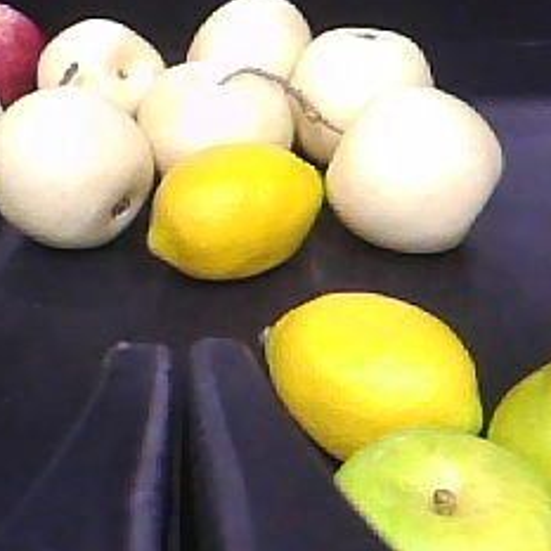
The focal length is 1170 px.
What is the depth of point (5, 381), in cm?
52.6
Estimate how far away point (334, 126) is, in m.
0.619
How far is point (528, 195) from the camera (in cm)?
62.8
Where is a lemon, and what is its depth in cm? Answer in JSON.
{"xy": [235, 204], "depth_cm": 54.8}
